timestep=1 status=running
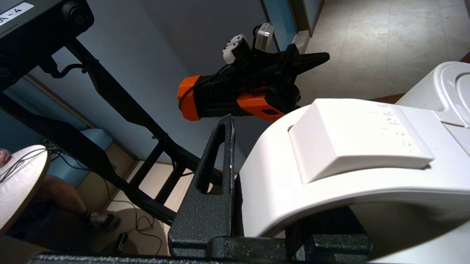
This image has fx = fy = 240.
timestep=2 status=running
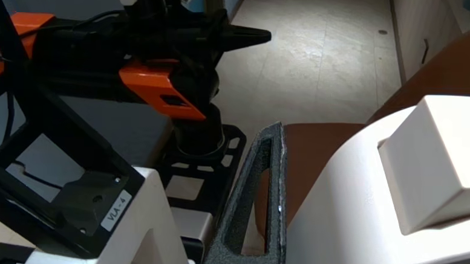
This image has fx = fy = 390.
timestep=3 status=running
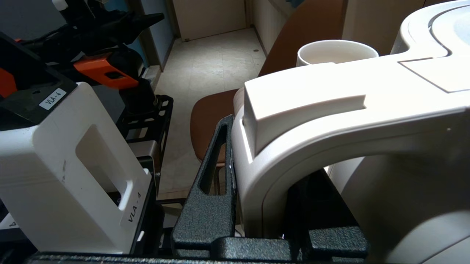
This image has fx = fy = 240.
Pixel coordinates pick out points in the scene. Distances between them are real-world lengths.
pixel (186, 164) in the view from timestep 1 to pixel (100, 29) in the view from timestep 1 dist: 0.84 m
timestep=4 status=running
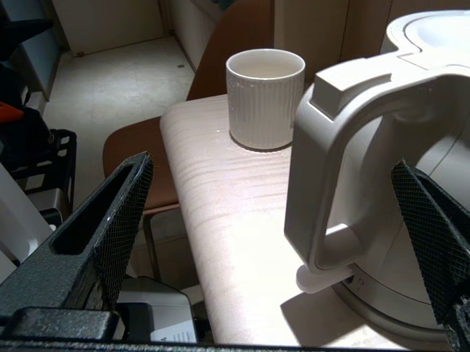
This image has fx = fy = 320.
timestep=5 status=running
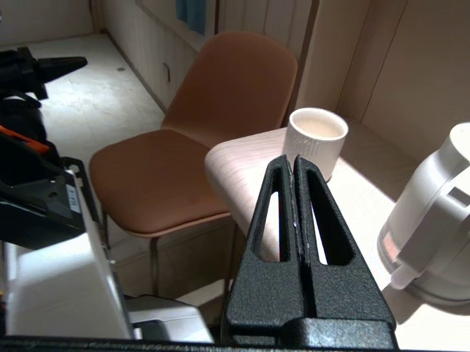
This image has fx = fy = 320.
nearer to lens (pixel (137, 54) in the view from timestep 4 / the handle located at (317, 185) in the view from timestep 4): the handle located at (317, 185) in the view from timestep 4
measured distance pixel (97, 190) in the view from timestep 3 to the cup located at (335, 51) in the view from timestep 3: 0.40 m
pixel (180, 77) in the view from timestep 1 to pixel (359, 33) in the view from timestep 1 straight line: 1.97 m
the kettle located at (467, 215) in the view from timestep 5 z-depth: 0.25 m
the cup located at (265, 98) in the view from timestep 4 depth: 0.37 m
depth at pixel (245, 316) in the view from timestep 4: 0.26 m
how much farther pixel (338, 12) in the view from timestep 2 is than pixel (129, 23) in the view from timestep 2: 2.51 m
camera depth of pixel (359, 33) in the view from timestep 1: 2.21 m
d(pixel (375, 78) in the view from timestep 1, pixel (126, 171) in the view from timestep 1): 2.32 m
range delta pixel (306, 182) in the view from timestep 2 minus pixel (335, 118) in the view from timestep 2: -1.07 m
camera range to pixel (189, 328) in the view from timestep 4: 0.77 m
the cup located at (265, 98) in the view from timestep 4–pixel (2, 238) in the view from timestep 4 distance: 0.40 m
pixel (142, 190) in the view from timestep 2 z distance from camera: 0.39 m
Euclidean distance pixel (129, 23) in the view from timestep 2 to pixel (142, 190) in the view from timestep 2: 0.33 m
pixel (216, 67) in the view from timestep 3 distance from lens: 2.66 m
